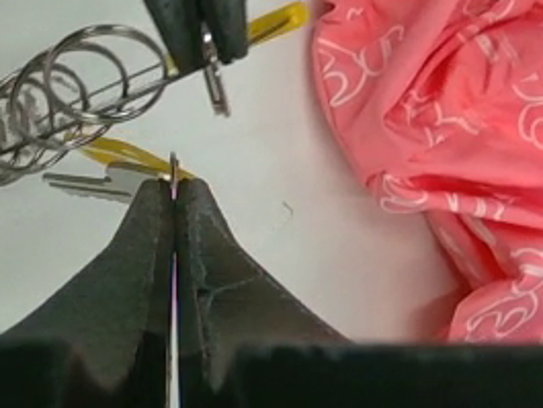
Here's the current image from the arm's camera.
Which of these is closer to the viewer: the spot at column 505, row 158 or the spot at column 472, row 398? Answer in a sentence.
Of the spot at column 505, row 158 and the spot at column 472, row 398, the camera is closer to the spot at column 472, row 398.
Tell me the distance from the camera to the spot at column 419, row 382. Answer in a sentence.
As far as I can tell, the spot at column 419, row 382 is 35 mm from the camera.
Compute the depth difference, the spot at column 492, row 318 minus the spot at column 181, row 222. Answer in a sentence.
The depth gap between the spot at column 181, row 222 and the farther spot at column 492, row 318 is 308 mm.
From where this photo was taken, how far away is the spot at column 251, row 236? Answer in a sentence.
Looking through the camera, the spot at column 251, row 236 is about 407 mm away.
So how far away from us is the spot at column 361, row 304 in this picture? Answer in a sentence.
The depth of the spot at column 361, row 304 is 453 mm.
